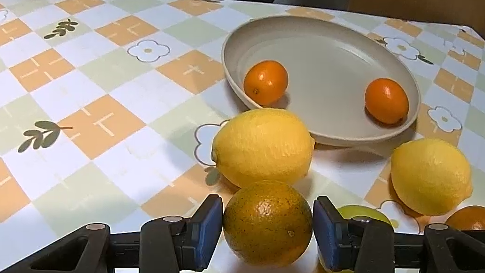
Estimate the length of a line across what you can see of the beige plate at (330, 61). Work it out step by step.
Actual span ~ 19.6 cm
Edge pixels: (230, 33), (411, 124)
Span in pixels = sqrt((411 - 230)**2 + (124 - 33)**2) = 203 px
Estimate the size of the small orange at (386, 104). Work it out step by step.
Actual span ~ 4.1 cm
Edge pixels: (386, 78), (386, 124)
Span in pixels = 124 - 78 = 46 px
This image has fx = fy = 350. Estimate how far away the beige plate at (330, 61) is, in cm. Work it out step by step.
Distance = focal length * actual span / span in pixels = 350 * 19.6 / 203 = 33.8 cm
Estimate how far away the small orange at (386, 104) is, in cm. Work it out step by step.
Distance = focal length * actual span / span in pixels = 350 * 4.1 / 46 = 31.2 cm
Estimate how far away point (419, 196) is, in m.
0.225
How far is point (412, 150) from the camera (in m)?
0.237
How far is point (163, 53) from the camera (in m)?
0.346
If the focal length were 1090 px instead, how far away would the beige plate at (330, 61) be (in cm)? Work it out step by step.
Distance = focal length * actual span / span in pixels = 1090 * 19.6 / 203 = 105.2 cm
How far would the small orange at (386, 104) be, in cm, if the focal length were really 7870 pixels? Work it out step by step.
Distance = focal length * actual span / span in pixels = 7870 * 4.1 / 46 = 701.5 cm
